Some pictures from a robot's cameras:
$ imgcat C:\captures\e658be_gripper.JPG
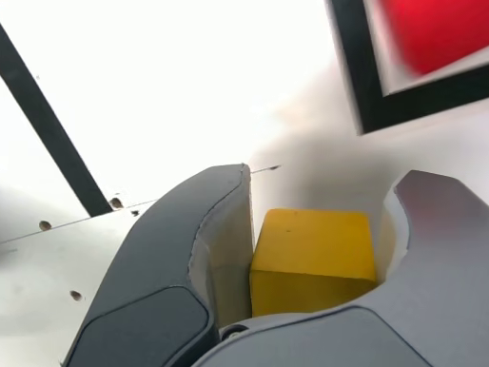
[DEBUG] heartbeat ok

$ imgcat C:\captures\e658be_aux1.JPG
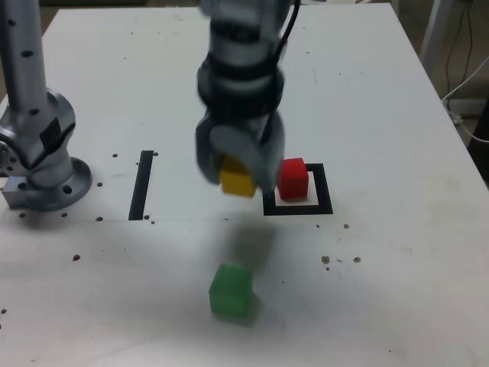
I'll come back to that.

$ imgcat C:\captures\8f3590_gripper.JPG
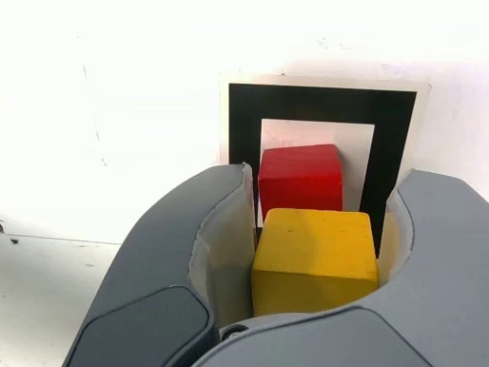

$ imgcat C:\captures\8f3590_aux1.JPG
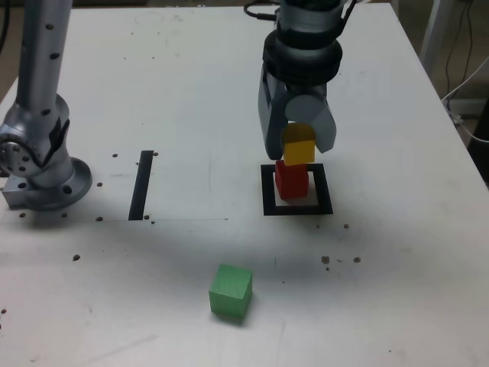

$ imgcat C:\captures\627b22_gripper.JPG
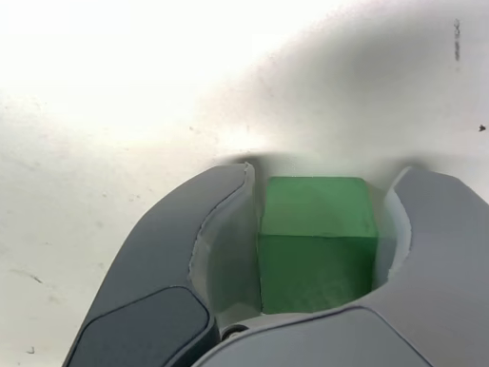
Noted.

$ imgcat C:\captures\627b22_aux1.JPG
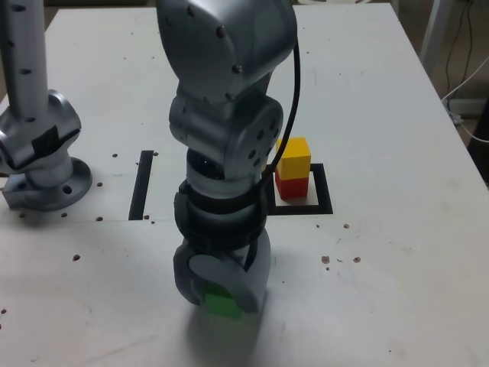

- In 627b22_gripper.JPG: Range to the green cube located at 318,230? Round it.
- 12 cm
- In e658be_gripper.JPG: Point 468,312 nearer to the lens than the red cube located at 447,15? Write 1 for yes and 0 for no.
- 1
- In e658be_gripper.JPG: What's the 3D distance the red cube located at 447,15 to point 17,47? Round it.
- 23 cm
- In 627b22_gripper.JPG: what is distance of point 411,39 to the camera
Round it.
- 12 cm
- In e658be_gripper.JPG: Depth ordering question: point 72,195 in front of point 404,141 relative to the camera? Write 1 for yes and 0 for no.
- 0
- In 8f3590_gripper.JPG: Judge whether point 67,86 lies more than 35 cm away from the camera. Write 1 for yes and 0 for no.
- 0
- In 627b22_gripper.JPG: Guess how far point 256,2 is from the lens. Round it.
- 12 cm
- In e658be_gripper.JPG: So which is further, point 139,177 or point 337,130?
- point 139,177
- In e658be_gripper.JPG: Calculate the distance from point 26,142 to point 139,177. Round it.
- 8 cm
